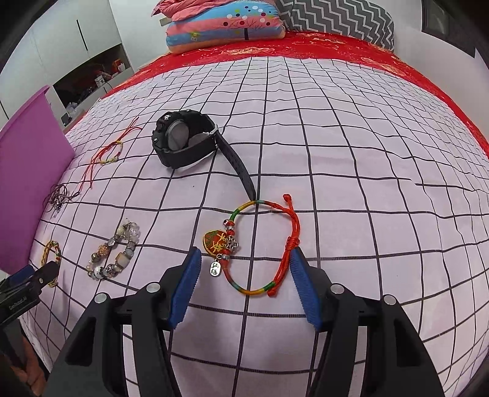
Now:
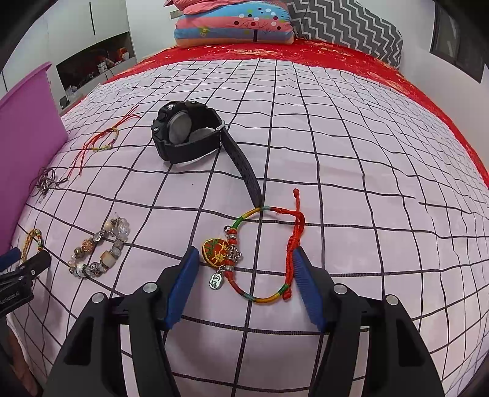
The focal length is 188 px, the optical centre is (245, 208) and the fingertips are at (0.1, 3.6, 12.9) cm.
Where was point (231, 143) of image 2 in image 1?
[224, 145]
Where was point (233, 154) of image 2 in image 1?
[228, 154]
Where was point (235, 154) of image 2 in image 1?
[229, 155]
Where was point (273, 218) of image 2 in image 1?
[267, 209]
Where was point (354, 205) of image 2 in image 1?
[346, 191]
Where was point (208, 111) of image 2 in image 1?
[202, 117]
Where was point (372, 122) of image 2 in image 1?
[364, 109]
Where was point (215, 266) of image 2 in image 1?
[213, 255]
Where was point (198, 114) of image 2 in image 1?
[194, 120]
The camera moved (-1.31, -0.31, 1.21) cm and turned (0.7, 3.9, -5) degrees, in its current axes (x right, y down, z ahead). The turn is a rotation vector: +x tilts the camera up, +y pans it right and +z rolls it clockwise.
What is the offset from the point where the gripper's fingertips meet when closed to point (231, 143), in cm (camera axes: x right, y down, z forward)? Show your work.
Same point in image 1: (224, 145)
Lens distortion: small
With the camera's turn undone = (224, 145) rotated by (-0.7, -3.9, 5) degrees = (217, 145)
Parallax in x = 217 - 231 = -14 px
Pixels from centre = 217 - 245 = -28 px
Depth = (focal length × move right - pixels from centre × move ahead) / parallax = (188 × (-1.31) - (-28) × 1.21) / (-14) = (-246.28 - (-33.88)) / (-14) = -212.4 / (-14) = 15.2 cm
Right of the camera ≈ -1.2 cm
Down from the camera ≈ -5.5 cm
Offset = (right, down, depth) - fingertips = (-1.2, -5.5, 15.2) - (0.1, 3.6, 12.9) = (-1.3, -9.1, 2.3) cm
Between the fingers? no
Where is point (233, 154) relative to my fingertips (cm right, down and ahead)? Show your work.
Same point in image 1: (228, 154)
Lens distortion: small
With the camera's turn undone = (228, 154) rotated by (-0.7, -3.9, 5) degrees = (220, 154)
Parallax in x = 220 - 233 = -13 px
Pixels from centre = 220 - 245 = -25 px
Depth = (focal length × move right - pixels from centre × move ahead) / parallax = (188 × (-1.31) - (-25) × 1.21) / (-13) = (-246.28 - (-30.25)) / (-13) = -216.03 / (-13) = 16.6 cm
Right of the camera ≈ -1.1 cm
Down from the camera ≈ -5.0 cm
Offset = (right, down, depth) - fingertips = (-1.1, -5.0, 16.6) - (0.1, 3.6, 12.9) = (-1.2, -8.6, 3.7) cm
Between the fingers? no
